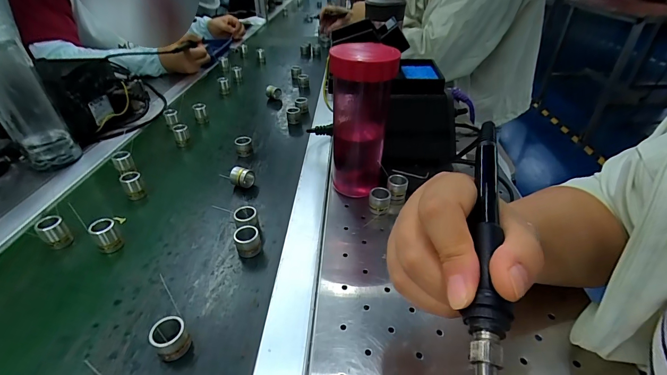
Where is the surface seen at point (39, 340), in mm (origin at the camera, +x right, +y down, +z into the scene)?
(-242, 126, 268)

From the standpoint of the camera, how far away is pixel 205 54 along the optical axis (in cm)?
90.7

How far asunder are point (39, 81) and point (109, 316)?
372 millimetres

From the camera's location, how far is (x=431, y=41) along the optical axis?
28.08 inches

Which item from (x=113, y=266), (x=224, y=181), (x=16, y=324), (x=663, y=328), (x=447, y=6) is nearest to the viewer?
(x=663, y=328)

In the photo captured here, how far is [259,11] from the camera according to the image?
2.311 metres

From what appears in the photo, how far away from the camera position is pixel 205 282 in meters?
0.313

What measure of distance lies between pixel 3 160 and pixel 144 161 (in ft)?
0.640

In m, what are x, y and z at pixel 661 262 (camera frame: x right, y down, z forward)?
(0.175, 0.040, 0.174)

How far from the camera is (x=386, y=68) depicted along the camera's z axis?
0.299 m

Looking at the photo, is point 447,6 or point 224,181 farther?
point 447,6

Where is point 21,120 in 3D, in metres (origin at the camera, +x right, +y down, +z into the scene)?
(-0.428, -0.091, 0.448)

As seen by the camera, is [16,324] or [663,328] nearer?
[663,328]

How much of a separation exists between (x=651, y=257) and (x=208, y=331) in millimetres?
305

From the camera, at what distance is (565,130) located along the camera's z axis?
2.311m

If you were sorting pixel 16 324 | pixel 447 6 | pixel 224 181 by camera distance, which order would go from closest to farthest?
pixel 16 324, pixel 224 181, pixel 447 6

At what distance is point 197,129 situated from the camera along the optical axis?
60.6 cm

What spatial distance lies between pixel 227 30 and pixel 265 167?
124.6 cm

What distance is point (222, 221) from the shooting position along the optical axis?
1.250 feet

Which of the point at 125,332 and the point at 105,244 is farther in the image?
the point at 105,244

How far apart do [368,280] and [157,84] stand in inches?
34.16

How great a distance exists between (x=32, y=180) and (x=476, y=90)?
0.906 meters

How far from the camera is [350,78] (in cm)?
30.6
